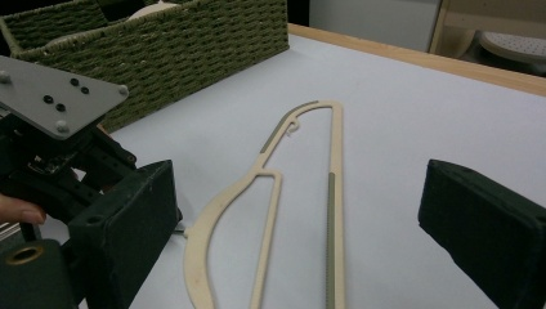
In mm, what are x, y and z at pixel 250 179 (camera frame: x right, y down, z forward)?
(-22, 25, 276)

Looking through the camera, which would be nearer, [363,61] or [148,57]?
[148,57]

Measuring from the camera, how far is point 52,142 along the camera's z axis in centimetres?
18.6

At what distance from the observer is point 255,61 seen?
1.554 ft

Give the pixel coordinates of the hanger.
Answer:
(213, 225)

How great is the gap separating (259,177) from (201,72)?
22.3cm

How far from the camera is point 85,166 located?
0.219m

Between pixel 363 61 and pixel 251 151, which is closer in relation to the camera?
pixel 251 151

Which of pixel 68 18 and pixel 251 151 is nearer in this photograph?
pixel 251 151

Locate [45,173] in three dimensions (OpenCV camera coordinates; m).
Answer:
(-0.151, 0.013, 0.185)

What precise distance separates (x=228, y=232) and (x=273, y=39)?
0.362m

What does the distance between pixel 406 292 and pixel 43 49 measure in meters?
0.402

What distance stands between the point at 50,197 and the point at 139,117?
0.729 ft

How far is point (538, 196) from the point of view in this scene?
8.93 inches

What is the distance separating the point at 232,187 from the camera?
0.271 m

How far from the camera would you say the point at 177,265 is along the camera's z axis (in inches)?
8.57

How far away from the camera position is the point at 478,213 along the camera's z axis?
0.241 ft

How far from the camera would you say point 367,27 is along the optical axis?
58.48 inches
